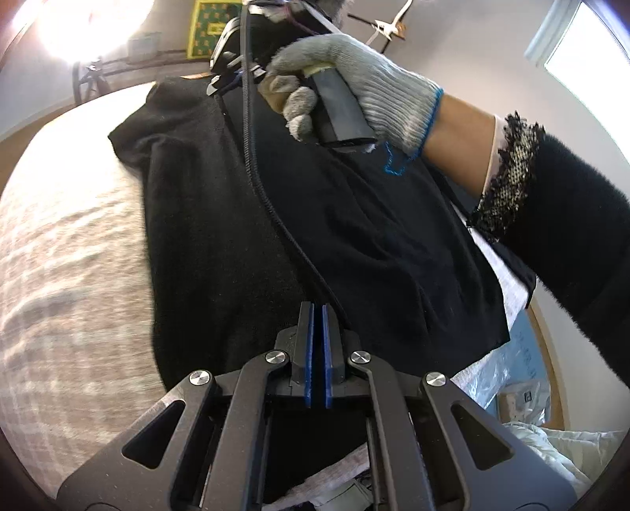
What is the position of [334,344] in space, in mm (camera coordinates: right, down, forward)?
(7, 36, 89)

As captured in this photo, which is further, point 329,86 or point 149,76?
point 149,76

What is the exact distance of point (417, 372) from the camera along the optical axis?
157mm

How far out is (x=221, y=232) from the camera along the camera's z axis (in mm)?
170

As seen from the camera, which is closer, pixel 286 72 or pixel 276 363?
pixel 276 363

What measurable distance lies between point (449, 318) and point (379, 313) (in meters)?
0.078

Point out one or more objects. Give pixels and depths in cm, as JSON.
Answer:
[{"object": "black garment", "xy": [315, 219], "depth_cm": 20.3}]

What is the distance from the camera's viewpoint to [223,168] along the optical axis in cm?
20.2

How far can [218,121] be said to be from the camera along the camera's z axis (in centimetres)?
23.5

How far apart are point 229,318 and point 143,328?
0.066 metres

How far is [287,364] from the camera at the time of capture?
0.078 m

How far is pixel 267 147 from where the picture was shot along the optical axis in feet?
0.783

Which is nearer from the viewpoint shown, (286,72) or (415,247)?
(286,72)

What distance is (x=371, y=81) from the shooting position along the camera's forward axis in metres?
0.116

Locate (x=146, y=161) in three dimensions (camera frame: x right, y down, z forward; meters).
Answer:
(-0.172, -0.093, 0.190)

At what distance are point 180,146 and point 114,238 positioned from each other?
0.358ft

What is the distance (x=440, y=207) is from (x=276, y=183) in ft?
0.617

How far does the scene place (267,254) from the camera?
0.560 ft
